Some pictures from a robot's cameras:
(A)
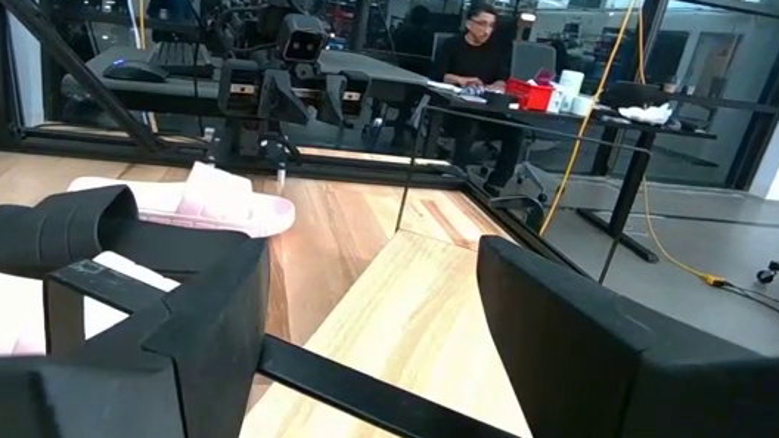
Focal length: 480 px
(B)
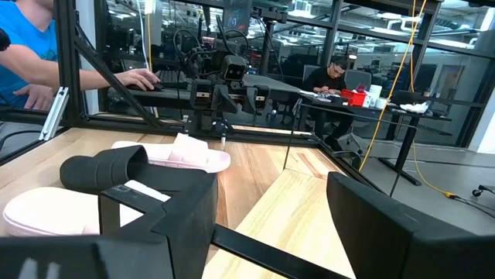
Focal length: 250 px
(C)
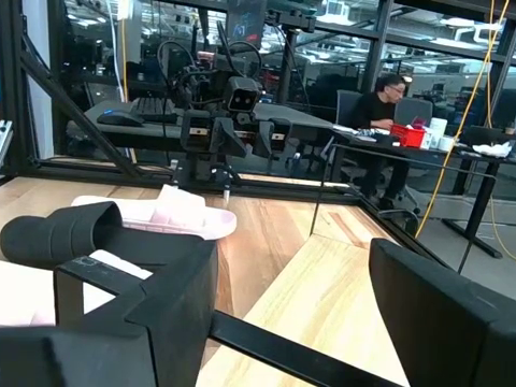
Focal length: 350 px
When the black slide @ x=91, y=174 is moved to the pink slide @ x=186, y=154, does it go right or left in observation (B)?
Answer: Right
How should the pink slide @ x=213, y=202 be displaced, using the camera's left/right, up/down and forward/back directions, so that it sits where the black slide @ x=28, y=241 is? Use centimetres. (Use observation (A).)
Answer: 12.6 cm left; 2.6 cm down; 11.7 cm back
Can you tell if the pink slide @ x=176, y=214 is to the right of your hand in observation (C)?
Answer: No
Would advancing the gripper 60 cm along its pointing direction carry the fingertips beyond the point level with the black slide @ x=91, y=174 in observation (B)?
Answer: Yes
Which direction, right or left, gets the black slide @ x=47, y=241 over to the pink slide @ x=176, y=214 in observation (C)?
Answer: Right
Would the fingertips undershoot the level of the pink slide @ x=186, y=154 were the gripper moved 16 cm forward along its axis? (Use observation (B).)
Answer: Yes
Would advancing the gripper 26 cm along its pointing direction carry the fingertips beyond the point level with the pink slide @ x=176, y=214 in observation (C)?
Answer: No
